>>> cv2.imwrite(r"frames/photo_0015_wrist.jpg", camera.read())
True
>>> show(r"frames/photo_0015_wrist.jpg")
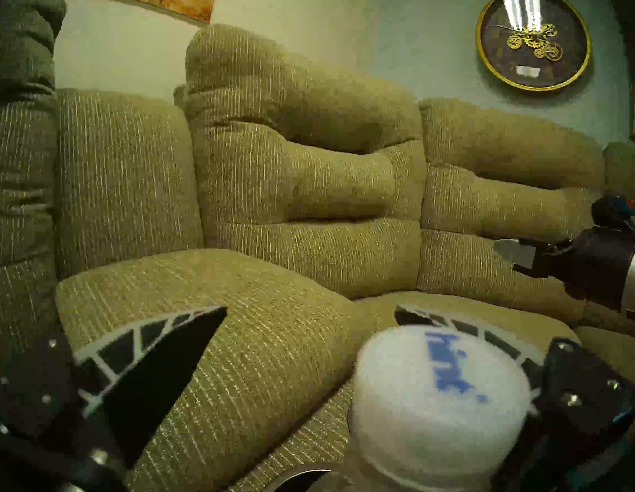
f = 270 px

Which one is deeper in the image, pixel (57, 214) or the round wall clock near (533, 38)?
the round wall clock near (533, 38)
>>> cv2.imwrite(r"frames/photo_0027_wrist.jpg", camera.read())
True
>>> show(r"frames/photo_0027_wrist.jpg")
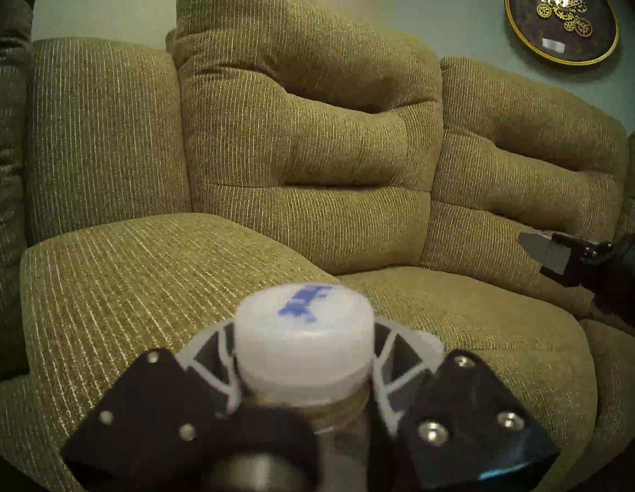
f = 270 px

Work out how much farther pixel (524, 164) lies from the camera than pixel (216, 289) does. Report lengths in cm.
47.1 centimetres
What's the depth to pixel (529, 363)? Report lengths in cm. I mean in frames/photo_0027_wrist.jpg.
42.0 centimetres
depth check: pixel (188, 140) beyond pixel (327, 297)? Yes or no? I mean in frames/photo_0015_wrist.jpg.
yes
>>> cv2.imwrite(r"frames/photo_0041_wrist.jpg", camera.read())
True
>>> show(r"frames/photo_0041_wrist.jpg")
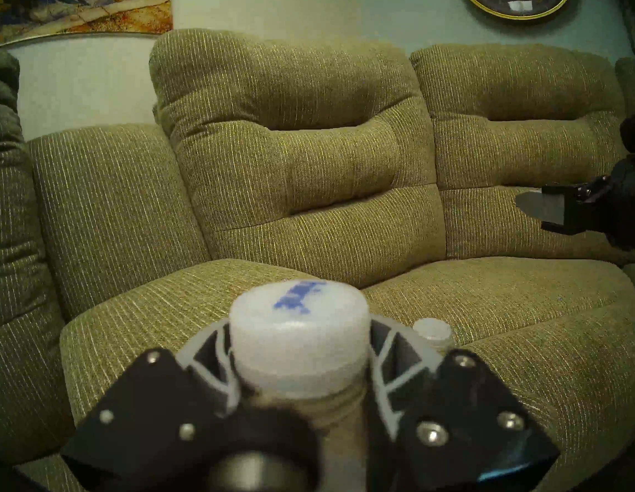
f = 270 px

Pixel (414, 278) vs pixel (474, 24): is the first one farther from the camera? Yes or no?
no
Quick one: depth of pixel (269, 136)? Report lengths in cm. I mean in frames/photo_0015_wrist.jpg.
58.4 centimetres
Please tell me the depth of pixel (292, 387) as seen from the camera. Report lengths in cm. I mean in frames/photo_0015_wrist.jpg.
23.6 centimetres
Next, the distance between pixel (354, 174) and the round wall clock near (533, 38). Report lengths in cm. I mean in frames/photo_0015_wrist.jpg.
127.3 centimetres
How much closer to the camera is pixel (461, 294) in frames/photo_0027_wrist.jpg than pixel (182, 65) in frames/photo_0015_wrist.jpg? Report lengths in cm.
12.1 centimetres
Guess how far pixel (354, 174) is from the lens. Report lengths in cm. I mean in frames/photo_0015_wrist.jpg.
70.1 centimetres
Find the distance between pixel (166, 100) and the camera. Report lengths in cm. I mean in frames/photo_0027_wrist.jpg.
47.0 centimetres
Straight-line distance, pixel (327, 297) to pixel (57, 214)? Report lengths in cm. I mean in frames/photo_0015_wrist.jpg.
45.9 centimetres
